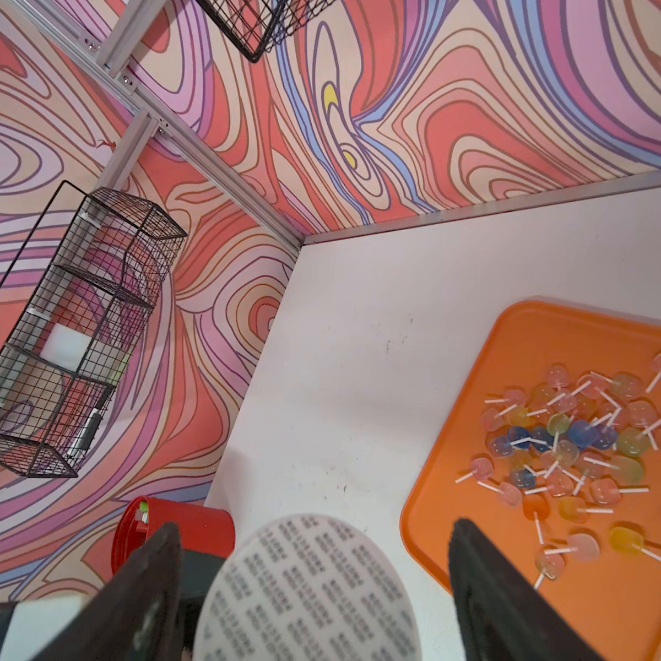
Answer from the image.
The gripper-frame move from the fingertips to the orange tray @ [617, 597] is 9.6 inches to the right, 9.1 inches down and 4.7 inches forward.
